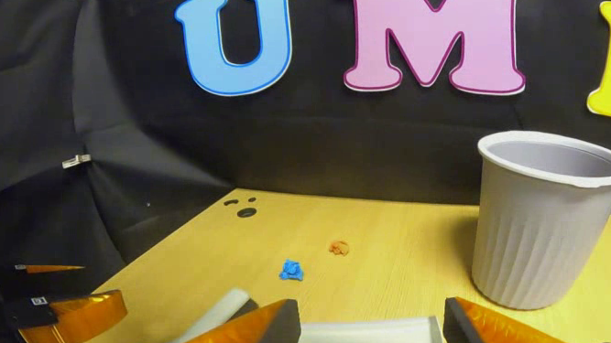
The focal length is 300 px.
1. Checking: how far is point 539,68 from point 511,328? In m, please.
0.508 meters
2. Which sits closer to the camera, point 291,8 or point 180,249, in this frame?
Point 291,8
3. Looking at this photo, is point 511,328 farther from the camera than point 485,243? Return a boolean.
False
4. Check whether the distance from the camera to point 208,131 is below 2 meters. Return a boolean.
True
5. Is point 539,68 at less than 0.2 meters from the camera? Return a boolean.
False
6. What's the as-the-crow-flies distance from point 479,194 to point 180,249? In m, please.
0.699 meters
7. How far does the camera sit from point 479,194? In m, please.
0.559 meters
